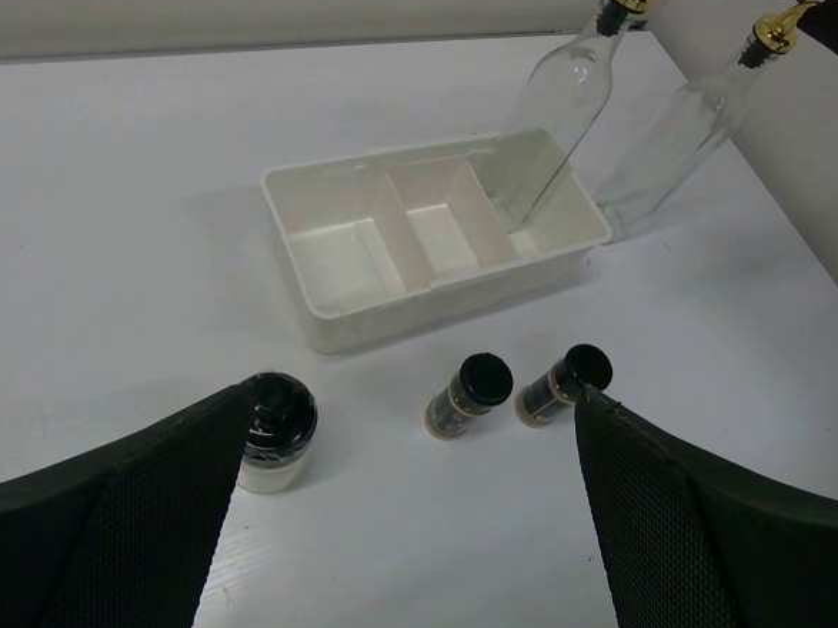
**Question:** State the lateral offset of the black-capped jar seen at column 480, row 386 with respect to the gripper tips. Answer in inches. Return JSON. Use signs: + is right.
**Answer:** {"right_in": 1.6}

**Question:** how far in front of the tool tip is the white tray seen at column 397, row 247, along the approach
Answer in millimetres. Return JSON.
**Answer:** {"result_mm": 317}

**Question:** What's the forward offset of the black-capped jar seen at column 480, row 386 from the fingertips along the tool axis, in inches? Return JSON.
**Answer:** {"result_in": 5.6}

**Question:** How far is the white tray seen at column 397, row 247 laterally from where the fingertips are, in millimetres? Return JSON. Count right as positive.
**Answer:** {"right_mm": -28}

